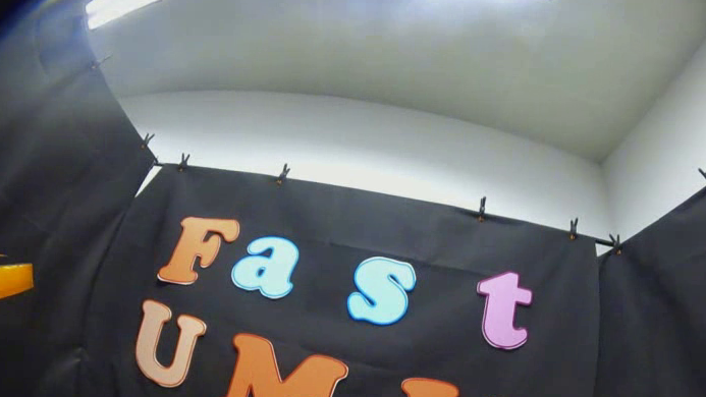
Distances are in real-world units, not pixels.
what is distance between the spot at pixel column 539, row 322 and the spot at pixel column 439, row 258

They're about 402 mm apart.

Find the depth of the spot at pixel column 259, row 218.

That's 1169 mm.

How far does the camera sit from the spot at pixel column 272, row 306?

I'd say 950 mm.

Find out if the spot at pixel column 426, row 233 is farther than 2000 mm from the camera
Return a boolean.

false

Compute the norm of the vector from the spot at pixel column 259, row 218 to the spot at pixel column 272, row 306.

About 374 mm apart.

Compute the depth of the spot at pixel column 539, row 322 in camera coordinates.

Estimated at 858 mm.

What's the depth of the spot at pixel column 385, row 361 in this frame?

It's 808 mm away.

